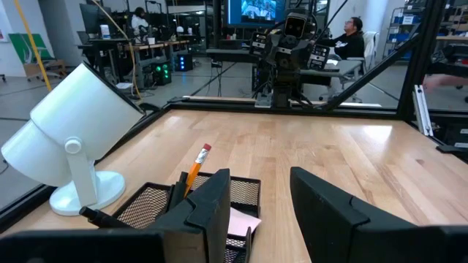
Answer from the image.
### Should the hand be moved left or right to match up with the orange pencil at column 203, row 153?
Left, as far as I can tell.

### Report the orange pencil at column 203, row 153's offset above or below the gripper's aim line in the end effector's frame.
It's 0.035m down.

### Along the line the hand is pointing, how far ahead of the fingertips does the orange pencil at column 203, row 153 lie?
Approx. 0.100m.

